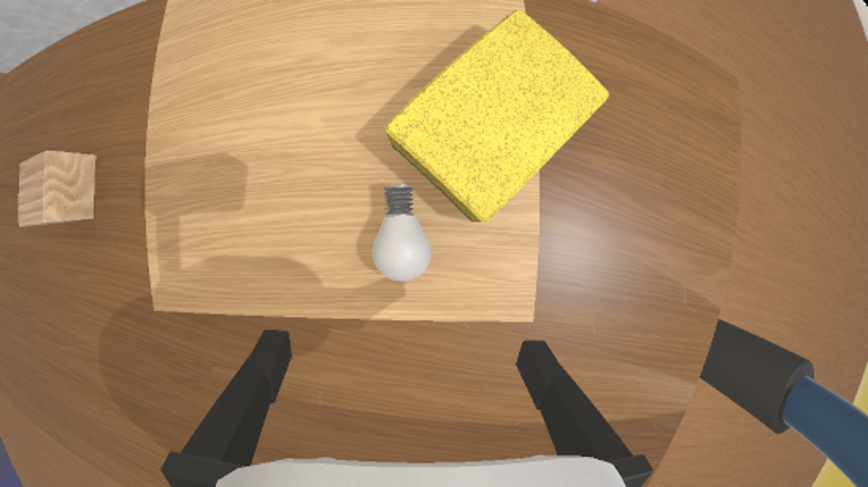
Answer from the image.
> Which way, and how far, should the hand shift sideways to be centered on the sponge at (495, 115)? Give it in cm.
Right by 4.7 centimeters
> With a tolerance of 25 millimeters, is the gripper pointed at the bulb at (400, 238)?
Yes
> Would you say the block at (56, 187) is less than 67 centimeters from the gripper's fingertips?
Yes
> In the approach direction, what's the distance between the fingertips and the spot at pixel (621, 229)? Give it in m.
0.097 meters
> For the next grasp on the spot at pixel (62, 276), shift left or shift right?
Left
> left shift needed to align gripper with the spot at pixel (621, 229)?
No
